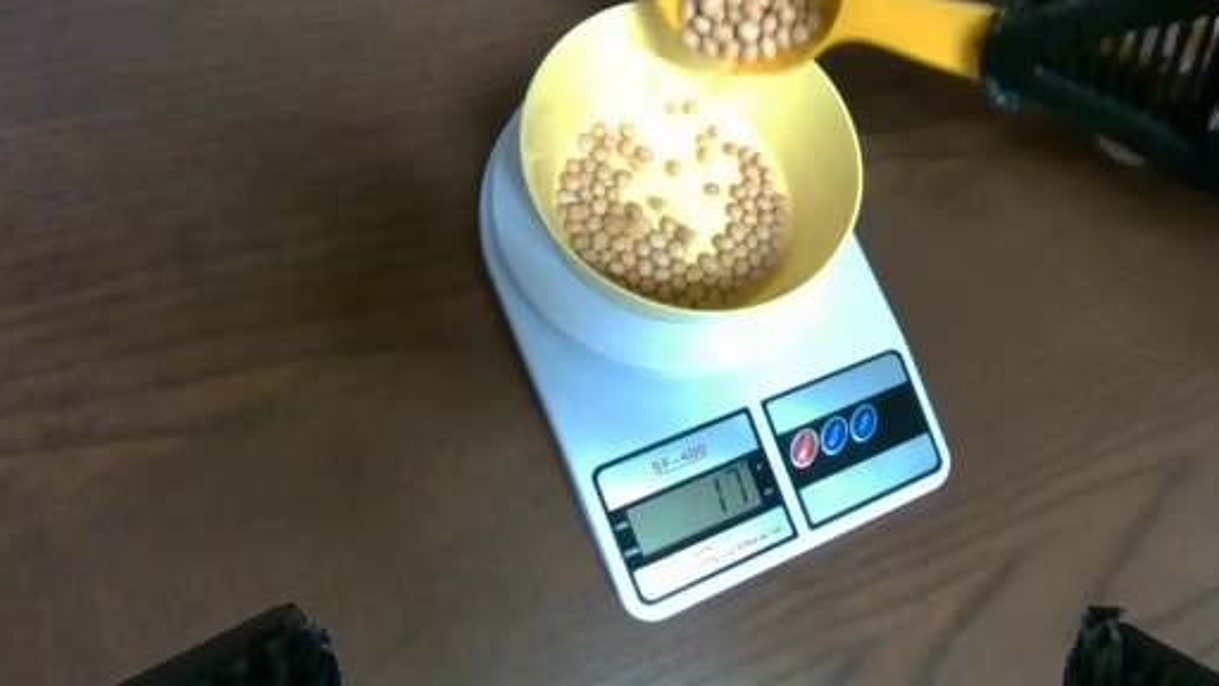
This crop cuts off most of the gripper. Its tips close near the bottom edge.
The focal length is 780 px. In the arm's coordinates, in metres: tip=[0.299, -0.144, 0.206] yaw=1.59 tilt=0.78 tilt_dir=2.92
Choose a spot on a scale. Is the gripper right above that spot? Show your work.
Scale: at (748, 477)
Where the gripper would land: (573, 639)
Error right in the picture ~ 0.063 m
Error up in the picture ~ 0.061 m
Picture right, in the arm's axes = (cos(yaw), sin(yaw)) = (cos(1.59), sin(1.59)) = (-0.019, 1.000)
Picture up, in the arm's axes = (-sin(yaw), cos(yaw)) = (-1.000, -0.019)
Move = error right * picture right + error up * picture up = 0.063 * (-0.019, 1.000) + 0.061 * (-1.000, -0.019) = (-0.062, 0.062) m
Target = tip + move = (0.299, -0.144) + (-0.062, 0.062) = (0.237, -0.082) m
Length of the move = sqrt((-0.062)**2 + 0.062**2) = 0.088 m
Lined up (within 0.02 m)? 0.088 >= 0.02, so no
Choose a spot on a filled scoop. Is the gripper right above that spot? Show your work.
Filled scoop: at (748, 10)
Where the gripper would land: (573, 639)
Error right in the picture ~ 0.035 m
Error up in the picture ~ 0.188 m
Picture right, in the arm's axes = (cos(yaw), sin(yaw)) = (cos(1.59), sin(1.59)) = (-0.019, 1.000)
Picture up, in the arm's axes = (-sin(yaw), cos(yaw)) = (-1.000, -0.019)
Move = error right * picture right + error up * picture up = 0.035 * (-0.019, 1.000) + 0.188 * (-1.000, -0.019) = (-0.189, 0.031) m
Target = tip + move = (0.299, -0.144) + (-0.189, 0.031) = (0.110, -0.113) m
Length of the move = sqrt((-0.189)**2 + 0.031**2) = 0.192 m
Lined up (within 0.02 m)? 0.192 >= 0.02, so no
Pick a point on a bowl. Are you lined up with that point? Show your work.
Bowl: at (689, 189)
Where the gripper would land: (573, 639)
Error right in the picture ~ 0.031 m
Error up in the picture ~ 0.166 m
Picture right, in the arm's axes = (cos(yaw), sin(yaw)) = (cos(1.59), sin(1.59)) = (-0.019, 1.000)
Picture up, in the arm's axes = (-sin(yaw), cos(yaw)) = (-1.000, -0.019)
Move = error right * picture right + error up * picture up = 0.031 * (-0.019, 1.000) + 0.166 * (-1.000, -0.019) = (-0.167, 0.028) m
Target = tip + move = (0.299, -0.144) + (-0.167, 0.028) = (0.132, -0.116) m
Length of the move = sqrt((-0.167)**2 + 0.028**2) = 0.169 m
Lined up (within 0.02 m)? 0.169 >= 0.02, so no
